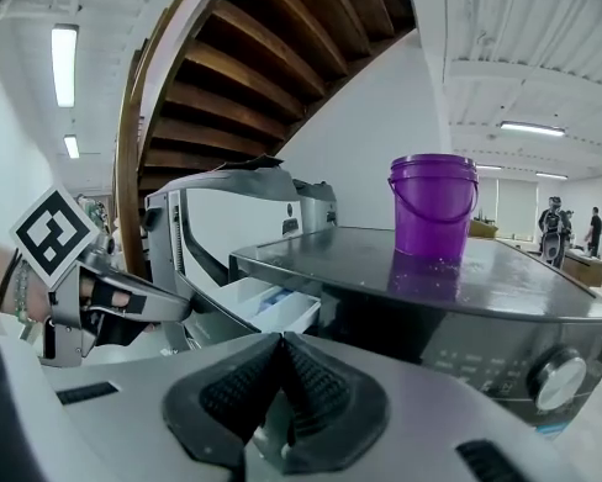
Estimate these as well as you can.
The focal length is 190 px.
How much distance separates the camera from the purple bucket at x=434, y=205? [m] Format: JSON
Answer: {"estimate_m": 0.264}
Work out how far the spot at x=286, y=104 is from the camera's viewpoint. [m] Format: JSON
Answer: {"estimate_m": 1.351}
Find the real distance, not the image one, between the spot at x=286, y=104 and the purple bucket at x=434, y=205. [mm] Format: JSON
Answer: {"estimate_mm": 1577}
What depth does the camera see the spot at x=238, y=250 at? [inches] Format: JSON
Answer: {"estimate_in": 13.4}
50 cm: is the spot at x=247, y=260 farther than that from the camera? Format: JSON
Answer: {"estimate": false}
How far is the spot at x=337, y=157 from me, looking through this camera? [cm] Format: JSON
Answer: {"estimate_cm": 154.3}
